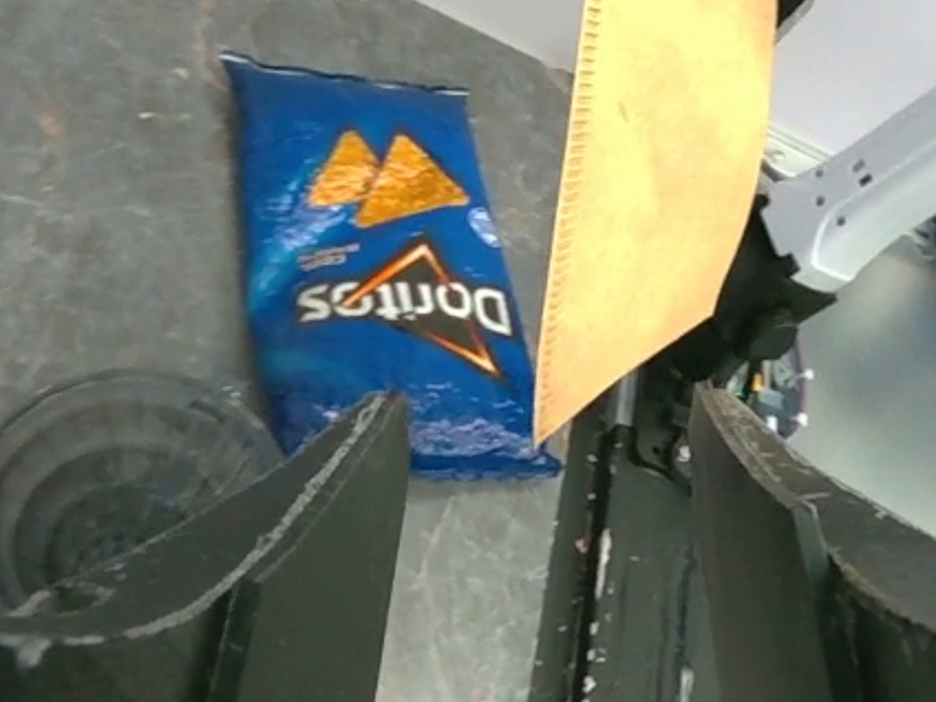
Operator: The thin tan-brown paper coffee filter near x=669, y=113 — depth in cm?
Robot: roughly 17.8 cm
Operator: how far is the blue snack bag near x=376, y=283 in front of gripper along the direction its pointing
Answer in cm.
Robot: roughly 28.3 cm
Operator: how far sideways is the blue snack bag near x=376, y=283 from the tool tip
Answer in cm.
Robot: left: 10.5 cm
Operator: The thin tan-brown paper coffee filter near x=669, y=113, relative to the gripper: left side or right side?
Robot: right
